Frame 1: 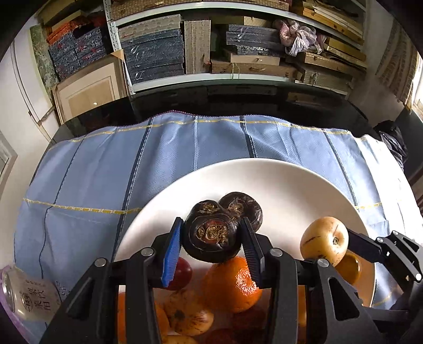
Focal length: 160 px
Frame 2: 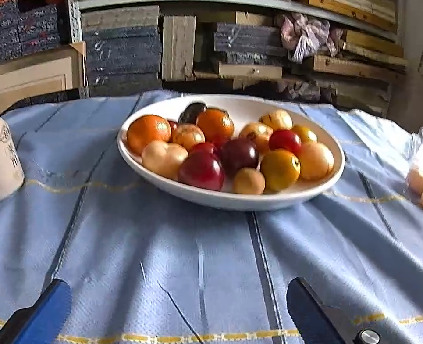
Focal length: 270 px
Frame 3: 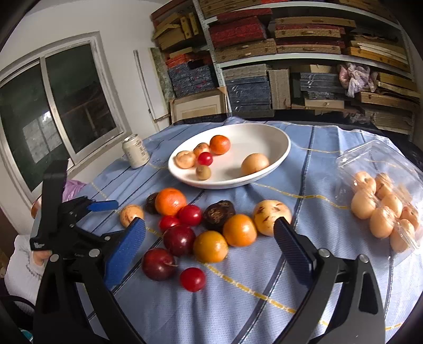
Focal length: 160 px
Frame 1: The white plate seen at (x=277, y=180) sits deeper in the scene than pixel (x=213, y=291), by 0.065 metres.
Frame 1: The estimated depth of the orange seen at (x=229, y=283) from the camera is 0.091 metres.
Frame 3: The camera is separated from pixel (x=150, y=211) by 0.262 metres.
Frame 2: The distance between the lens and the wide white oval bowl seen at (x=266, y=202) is 0.207 metres.
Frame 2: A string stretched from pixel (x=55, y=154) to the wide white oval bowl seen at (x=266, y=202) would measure 0.270 metres.
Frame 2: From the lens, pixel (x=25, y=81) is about 1.074 metres away.
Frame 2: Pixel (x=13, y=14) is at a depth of 0.999 metres.
